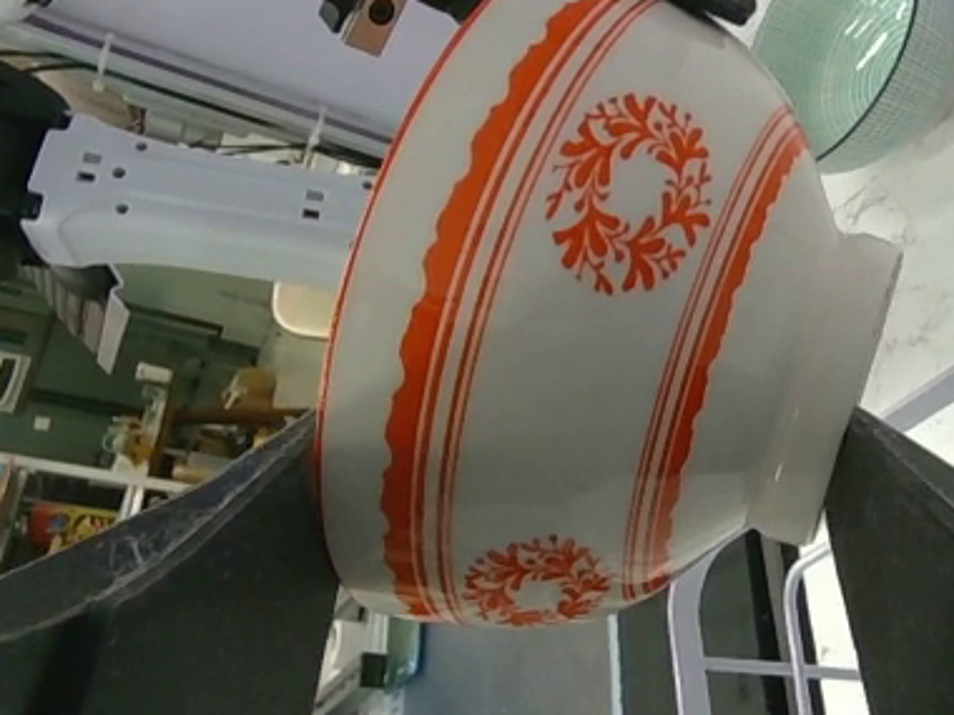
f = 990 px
### Measure the width of the bowl near x=601, y=344 from the image. Measure in cm. Just the number.
6.9

### How far into the scene is the bowl near x=601, y=344, counting from the camera in cm? Just the number.
11.8

